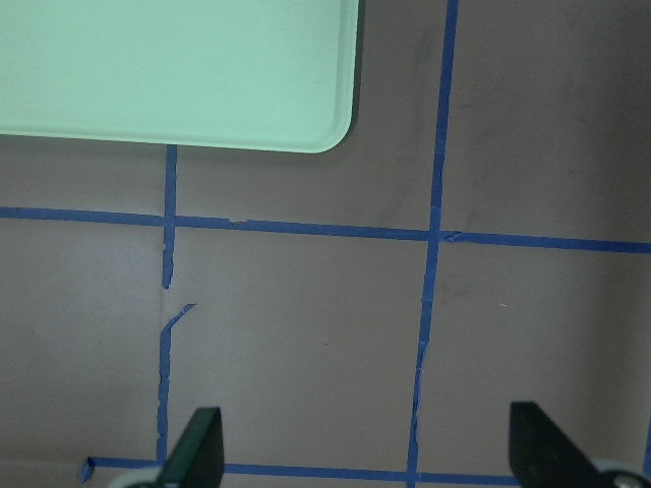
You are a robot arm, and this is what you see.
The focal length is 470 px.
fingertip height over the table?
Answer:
approx. 27.8 cm
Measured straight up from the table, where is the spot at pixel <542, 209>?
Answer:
approx. 0.0 cm
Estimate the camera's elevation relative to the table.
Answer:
approx. 43.0 cm
